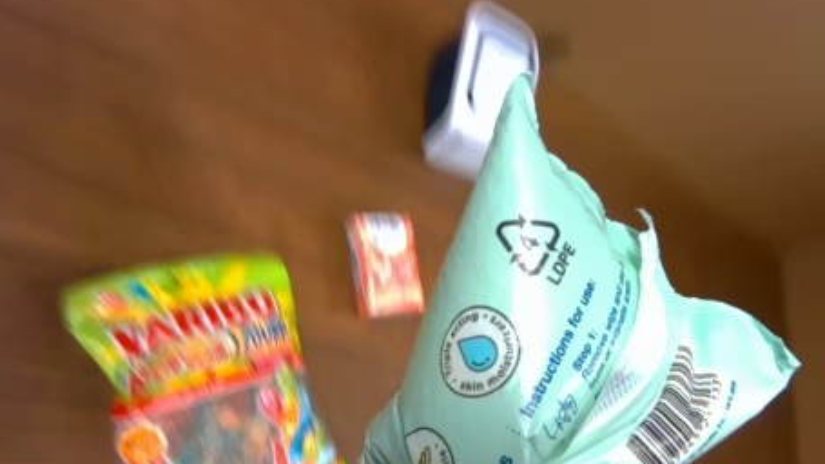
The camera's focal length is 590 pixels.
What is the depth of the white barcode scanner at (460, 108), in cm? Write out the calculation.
Real span ≈ 15.6 cm
Endpoints: (426, 160), (520, 20)
Span in pixels = √((520 − 426)² + (160 − 20)²) = 169 px
Depth = focal length × real span / span in pixels = 590 × 15.6 / 169 = 54.5 cm
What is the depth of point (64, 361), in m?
0.34
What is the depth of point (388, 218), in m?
0.48
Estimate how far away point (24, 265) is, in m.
0.34
